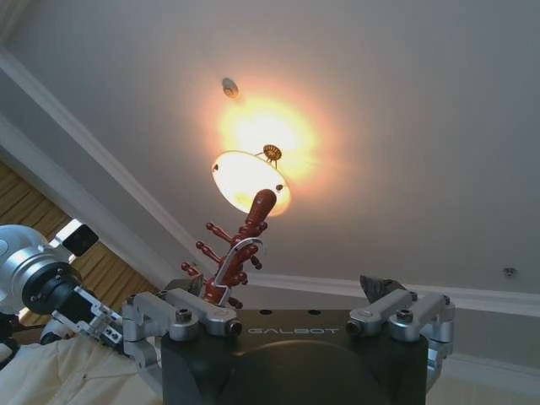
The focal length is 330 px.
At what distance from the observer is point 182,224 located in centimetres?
399.9

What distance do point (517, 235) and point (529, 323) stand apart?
2.879ft

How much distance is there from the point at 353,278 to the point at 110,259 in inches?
148.54

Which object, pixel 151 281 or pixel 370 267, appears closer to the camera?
pixel 370 267

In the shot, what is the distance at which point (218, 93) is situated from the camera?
86.74 inches

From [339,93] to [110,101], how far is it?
1.972 meters

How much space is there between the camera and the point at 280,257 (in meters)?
3.576

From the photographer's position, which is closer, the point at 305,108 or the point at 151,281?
the point at 305,108

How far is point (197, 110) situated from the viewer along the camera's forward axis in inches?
95.01

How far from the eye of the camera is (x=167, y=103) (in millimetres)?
2498

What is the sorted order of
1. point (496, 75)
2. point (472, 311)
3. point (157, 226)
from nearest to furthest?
point (496, 75), point (472, 311), point (157, 226)

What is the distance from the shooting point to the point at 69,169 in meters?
3.875

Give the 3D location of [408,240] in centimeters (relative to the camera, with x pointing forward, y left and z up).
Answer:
(250.1, -108.7, -27.6)

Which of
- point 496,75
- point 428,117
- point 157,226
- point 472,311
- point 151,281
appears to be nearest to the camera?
point 496,75

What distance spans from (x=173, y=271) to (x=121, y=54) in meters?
3.466

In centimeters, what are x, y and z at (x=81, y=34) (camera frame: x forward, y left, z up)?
(233.4, 131.3, 121.7)

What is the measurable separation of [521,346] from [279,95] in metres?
2.808

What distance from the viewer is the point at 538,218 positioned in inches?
74.24

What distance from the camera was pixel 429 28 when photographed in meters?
1.425

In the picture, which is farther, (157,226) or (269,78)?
(157,226)

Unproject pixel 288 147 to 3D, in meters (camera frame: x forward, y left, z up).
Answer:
(2.308, -0.156, 0.401)

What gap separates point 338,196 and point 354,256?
30.05 inches

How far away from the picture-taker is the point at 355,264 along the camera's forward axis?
3048 millimetres
